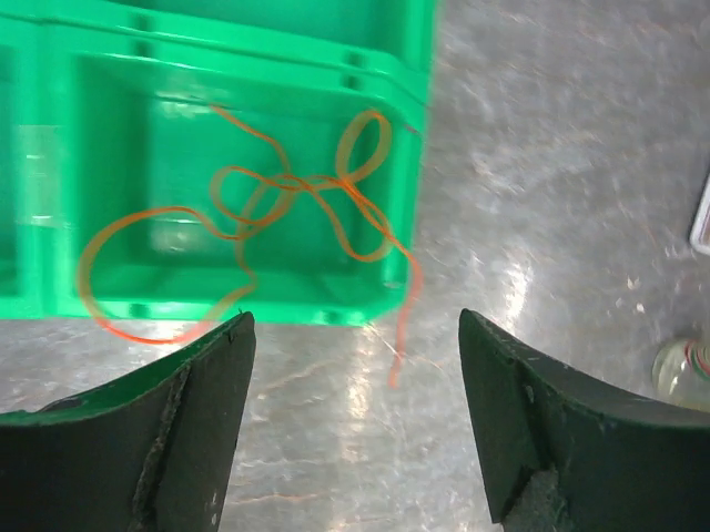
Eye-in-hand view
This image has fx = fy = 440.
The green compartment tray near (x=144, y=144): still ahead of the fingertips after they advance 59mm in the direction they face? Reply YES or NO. YES
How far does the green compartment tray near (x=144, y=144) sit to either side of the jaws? 123mm left
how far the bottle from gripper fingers around 332mm
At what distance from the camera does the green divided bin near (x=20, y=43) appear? around 168mm
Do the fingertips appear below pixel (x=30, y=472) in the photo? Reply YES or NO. NO
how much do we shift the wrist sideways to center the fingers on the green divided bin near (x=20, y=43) 130mm left
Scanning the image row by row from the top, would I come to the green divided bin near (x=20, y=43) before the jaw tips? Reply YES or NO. YES
